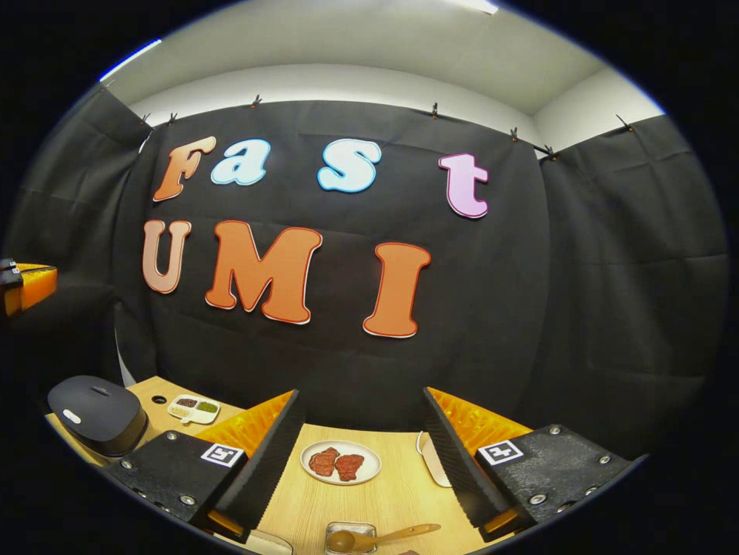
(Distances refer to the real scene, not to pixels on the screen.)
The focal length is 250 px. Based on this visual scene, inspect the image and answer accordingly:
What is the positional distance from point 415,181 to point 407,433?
0.934 m

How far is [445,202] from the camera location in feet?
2.483

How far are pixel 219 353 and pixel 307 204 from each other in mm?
617

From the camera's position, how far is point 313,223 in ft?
2.336

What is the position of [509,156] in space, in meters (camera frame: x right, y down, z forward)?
(0.607, -0.590, 0.814)

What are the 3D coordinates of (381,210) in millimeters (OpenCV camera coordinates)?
(38, -234, 734)

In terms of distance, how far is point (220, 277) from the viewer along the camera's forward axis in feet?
2.216

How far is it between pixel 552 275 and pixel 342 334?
792 millimetres

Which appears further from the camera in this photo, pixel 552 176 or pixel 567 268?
pixel 552 176

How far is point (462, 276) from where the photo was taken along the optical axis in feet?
2.424

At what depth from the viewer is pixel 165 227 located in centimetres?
66.6

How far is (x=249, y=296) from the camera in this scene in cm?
68.2

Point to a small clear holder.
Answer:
[361, 529]

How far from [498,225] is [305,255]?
25.73 inches

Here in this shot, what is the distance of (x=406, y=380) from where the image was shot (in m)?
0.707

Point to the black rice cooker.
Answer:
(97,412)

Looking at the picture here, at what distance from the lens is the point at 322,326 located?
699 mm

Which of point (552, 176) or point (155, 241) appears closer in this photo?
point (155, 241)
